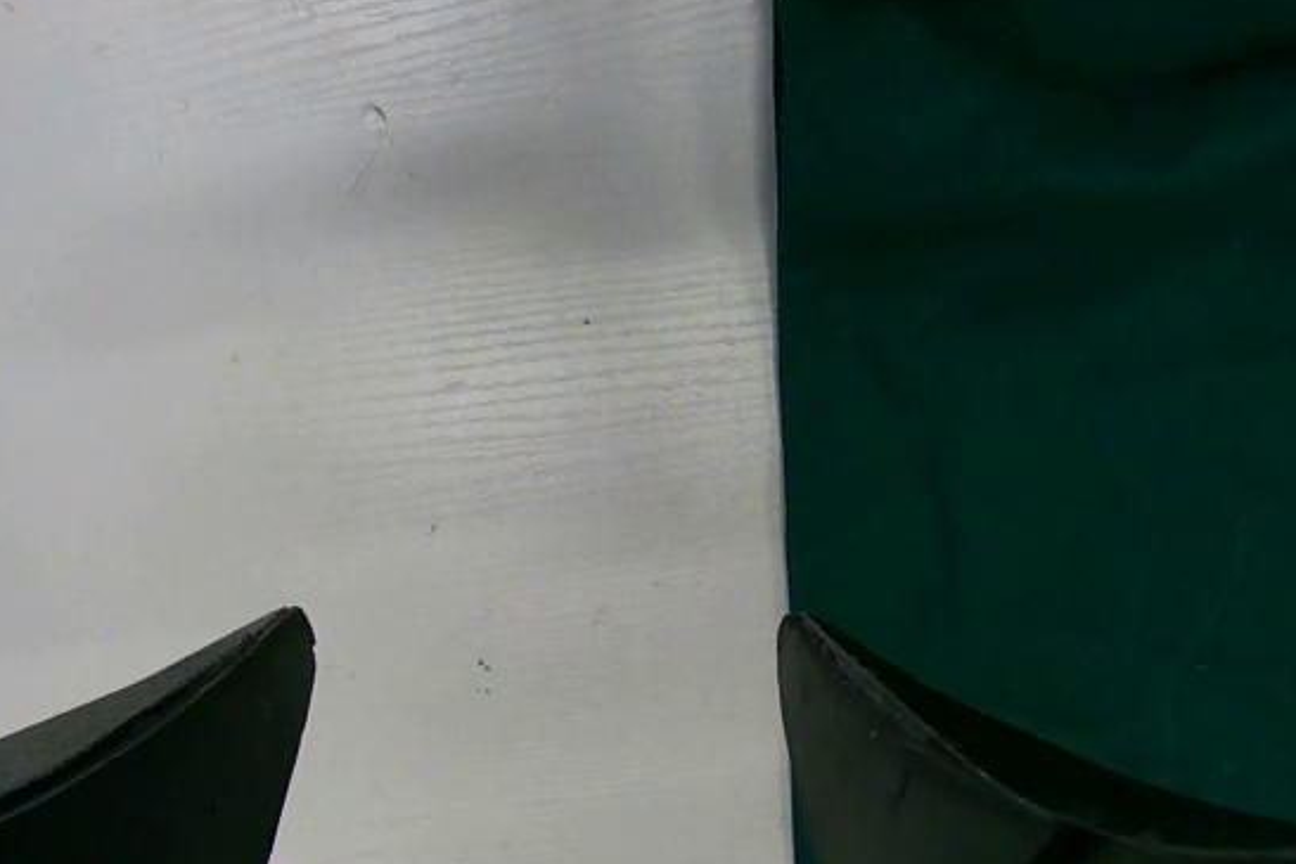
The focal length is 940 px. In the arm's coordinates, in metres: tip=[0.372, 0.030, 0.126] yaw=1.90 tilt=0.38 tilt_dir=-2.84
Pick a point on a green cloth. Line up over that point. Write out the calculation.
Green cloth: pixel (1060, 176)
Spot straight below the gripper: (561, 387)
Offset right in the picture: about 0.113 m
Offset up in the picture: about 0.055 m
Picture right, in the arm's axes = (cos(yaw), sin(yaw)) = (cos(1.90), sin(1.90)) = (-0.323, 0.946)
Picture up, in the arm's axes = (-sin(yaw), cos(yaw)) = (-0.946, -0.323)
Move = offset right * picture right + offset up * picture up = 0.113 * (-0.323, 0.946) + 0.055 * (-0.946, -0.323) = (-0.089, 0.089) m
New position = tip + move = (0.372, 0.030) + (-0.089, 0.089) = (0.283, 0.119) m
Length of the move = sqrt((-0.089)^2 + 0.089^2) = 0.126 m
Lined up before moving (within 0.02 m)? 0.126 >= 0.02, so no
